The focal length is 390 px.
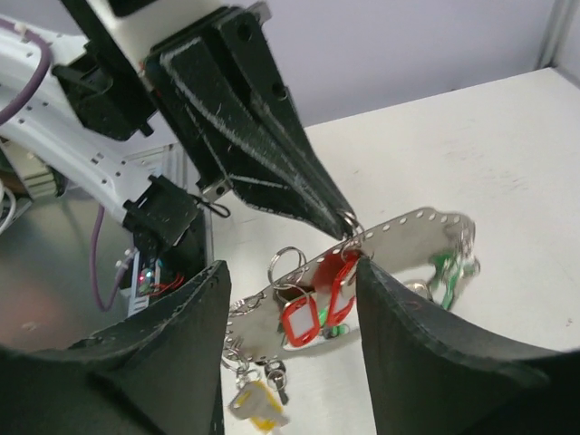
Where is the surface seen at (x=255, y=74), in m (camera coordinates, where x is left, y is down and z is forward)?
(0.017, -0.070, 0.192)

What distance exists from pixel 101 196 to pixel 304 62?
44.1cm

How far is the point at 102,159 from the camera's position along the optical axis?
46.2cm

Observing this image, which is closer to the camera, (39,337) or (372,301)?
(372,301)

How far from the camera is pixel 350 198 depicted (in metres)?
0.617

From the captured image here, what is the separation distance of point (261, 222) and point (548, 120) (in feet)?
1.715

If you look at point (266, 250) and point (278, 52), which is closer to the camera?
point (266, 250)

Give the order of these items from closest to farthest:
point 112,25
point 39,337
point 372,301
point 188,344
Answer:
point 188,344 → point 372,301 → point 112,25 → point 39,337

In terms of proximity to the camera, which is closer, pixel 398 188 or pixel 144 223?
pixel 144 223

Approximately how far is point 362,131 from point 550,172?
1.019ft

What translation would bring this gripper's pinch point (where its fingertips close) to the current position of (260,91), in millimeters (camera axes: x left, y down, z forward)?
(16, -81, 44)

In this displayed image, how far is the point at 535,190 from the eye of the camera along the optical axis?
1.856 ft

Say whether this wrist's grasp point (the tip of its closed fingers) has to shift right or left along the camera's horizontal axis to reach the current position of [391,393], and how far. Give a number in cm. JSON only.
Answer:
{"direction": "right", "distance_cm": 2.2}

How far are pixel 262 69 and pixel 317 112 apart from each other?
63.4 cm

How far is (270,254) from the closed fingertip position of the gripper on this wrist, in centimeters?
42.7

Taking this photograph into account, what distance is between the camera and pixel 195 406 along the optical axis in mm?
90

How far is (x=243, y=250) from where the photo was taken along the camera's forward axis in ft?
1.924

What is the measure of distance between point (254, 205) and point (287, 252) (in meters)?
0.342

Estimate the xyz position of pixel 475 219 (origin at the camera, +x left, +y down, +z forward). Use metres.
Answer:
(-0.264, 0.003, 0.549)

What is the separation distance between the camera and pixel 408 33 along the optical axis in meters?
0.713

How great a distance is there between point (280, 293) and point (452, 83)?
782 mm

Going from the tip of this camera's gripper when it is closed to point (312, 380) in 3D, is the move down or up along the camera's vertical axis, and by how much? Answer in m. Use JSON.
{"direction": "down", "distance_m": 0.166}

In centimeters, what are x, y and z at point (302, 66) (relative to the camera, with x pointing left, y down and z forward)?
(-2.3, -28.1, 72.8)

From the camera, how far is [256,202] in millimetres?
229

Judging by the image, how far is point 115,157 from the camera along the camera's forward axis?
47.2 centimetres

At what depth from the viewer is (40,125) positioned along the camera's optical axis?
0.439m

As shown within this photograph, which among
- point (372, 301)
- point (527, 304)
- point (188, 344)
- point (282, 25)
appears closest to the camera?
point (188, 344)
